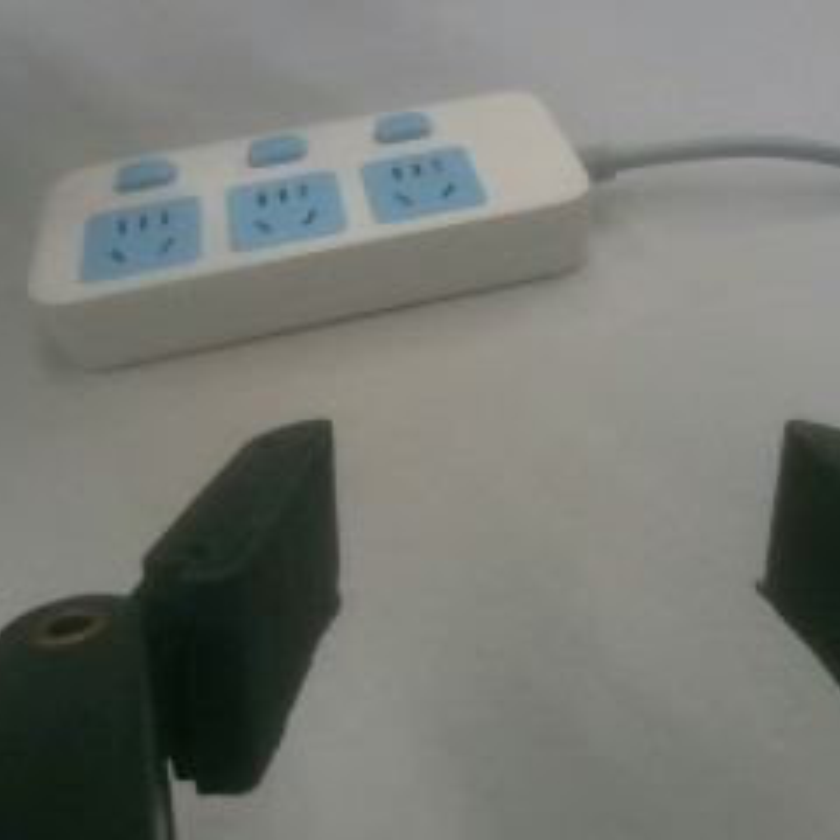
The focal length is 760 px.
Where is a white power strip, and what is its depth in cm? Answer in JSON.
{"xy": [218, 243], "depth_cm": 21.5}
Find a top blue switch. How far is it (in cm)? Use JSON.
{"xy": [404, 127], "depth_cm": 24.5}
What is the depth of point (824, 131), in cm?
28.5
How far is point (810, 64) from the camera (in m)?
0.31
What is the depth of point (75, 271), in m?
0.21
